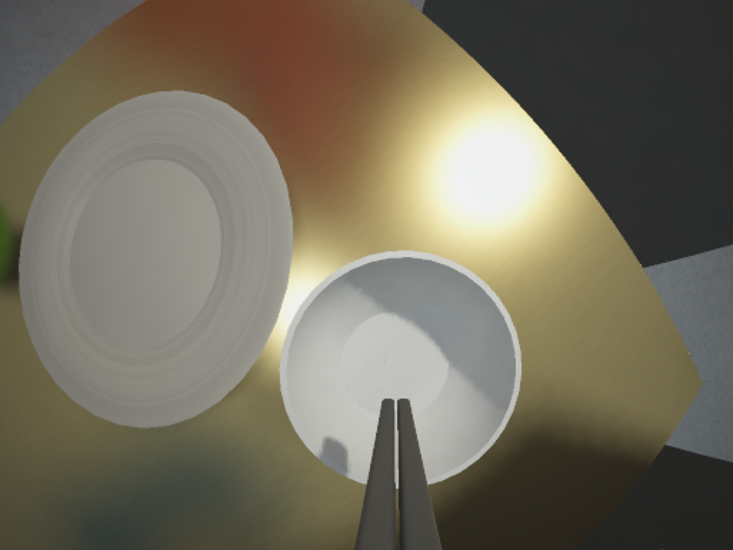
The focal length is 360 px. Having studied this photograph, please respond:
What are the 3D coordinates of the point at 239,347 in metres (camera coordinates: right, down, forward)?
(-0.065, 0.038, 0.174)

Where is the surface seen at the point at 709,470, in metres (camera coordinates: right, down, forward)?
(0.376, 0.234, 0.225)

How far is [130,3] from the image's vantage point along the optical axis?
1.209 metres

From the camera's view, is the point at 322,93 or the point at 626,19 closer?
the point at 322,93

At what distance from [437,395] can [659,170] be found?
0.436 m

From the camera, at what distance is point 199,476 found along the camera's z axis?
0.176 metres

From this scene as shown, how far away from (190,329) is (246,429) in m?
0.064

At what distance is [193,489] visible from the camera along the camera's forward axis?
17.5 centimetres

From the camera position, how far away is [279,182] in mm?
184

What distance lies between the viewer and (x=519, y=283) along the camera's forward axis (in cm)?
20.2

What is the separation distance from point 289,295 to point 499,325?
0.365 ft

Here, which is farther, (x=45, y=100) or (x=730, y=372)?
(x=730, y=372)

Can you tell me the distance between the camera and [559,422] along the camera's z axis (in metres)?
0.192

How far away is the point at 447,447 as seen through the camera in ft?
0.534

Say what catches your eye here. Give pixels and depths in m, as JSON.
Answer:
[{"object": "bowl", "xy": [396, 353], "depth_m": 0.189}, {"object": "plate", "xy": [156, 257], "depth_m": 0.188}]

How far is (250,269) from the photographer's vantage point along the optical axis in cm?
18.3

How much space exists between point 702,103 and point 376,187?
1.273 ft

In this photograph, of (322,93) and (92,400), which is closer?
(92,400)
